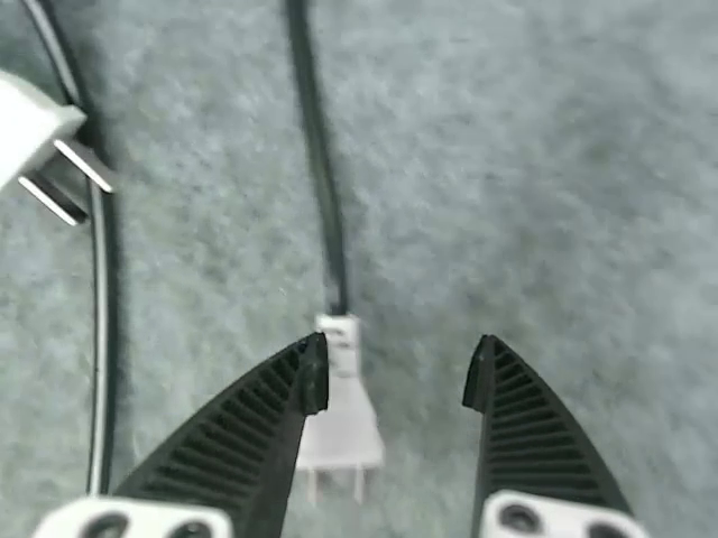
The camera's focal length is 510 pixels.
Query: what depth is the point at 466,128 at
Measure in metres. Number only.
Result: 0.145
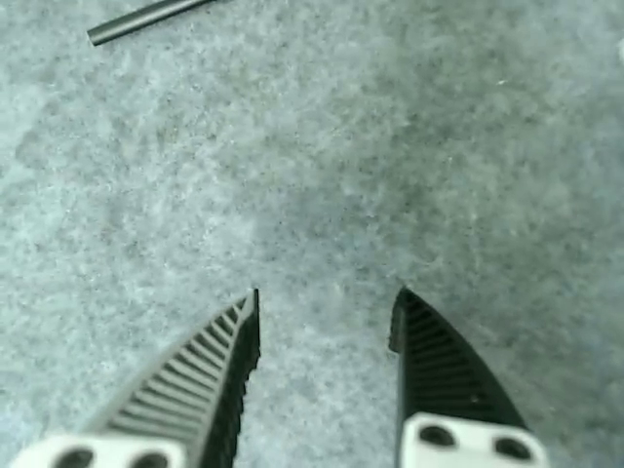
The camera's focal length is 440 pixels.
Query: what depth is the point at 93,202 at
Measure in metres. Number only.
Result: 0.123
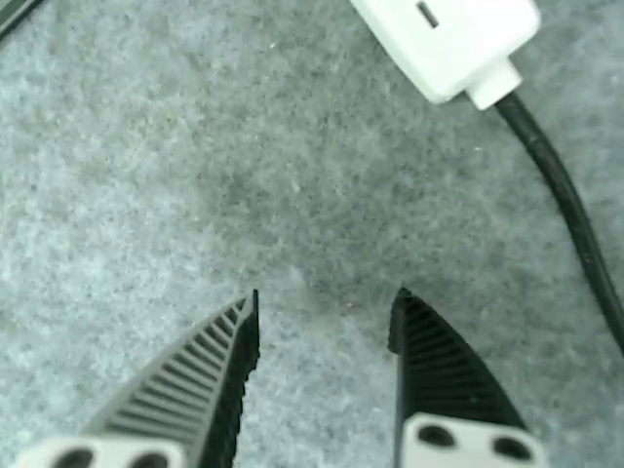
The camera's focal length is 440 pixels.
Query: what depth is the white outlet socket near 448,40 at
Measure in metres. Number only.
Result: 0.089
